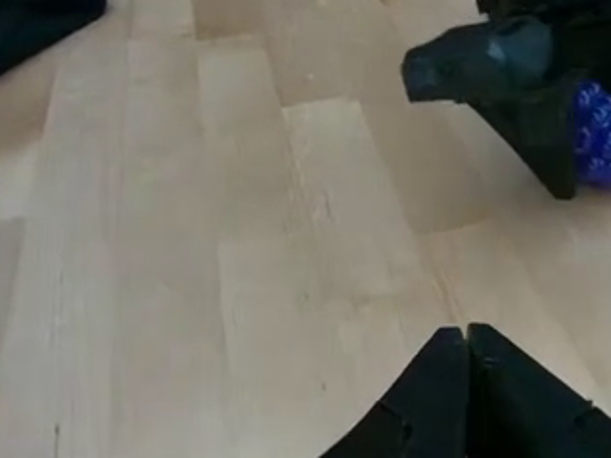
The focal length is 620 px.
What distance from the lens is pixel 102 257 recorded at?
1.047 feet

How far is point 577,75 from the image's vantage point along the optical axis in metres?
0.247

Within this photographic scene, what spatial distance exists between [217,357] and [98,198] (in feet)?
0.432

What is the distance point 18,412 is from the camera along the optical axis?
0.262 metres

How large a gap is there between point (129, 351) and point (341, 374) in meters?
0.092

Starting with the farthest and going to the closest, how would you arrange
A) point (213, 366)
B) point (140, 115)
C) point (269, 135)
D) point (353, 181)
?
point (140, 115) → point (269, 135) → point (353, 181) → point (213, 366)

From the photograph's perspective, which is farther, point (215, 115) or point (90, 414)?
point (215, 115)

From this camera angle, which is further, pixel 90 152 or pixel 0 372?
pixel 90 152

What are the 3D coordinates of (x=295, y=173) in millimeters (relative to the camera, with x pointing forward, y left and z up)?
(347, 4, 30)

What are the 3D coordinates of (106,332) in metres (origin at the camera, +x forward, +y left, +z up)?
(0.285, 0.085, -0.045)

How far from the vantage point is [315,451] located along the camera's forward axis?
0.230 m

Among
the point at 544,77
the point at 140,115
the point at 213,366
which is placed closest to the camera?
the point at 544,77

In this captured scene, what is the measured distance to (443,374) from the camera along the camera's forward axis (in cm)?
8.0

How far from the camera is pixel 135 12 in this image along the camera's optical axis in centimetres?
50.9

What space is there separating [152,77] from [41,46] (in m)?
0.096

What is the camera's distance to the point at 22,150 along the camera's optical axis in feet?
1.288

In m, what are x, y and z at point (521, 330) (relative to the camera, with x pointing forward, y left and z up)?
(0.254, -0.093, -0.044)

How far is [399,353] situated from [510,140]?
0.120 metres

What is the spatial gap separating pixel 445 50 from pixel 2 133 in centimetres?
28.8

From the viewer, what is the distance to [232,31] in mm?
472

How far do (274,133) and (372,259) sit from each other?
0.119 m

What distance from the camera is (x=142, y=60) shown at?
454 mm

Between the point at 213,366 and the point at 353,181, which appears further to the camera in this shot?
the point at 353,181
